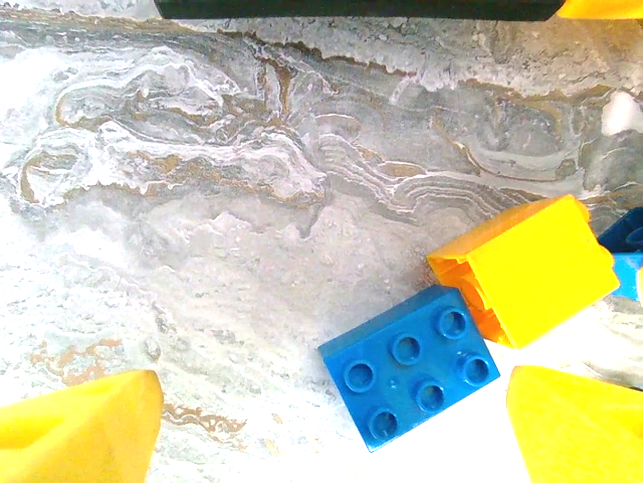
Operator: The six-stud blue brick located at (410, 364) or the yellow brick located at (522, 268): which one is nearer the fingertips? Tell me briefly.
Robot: The six-stud blue brick.
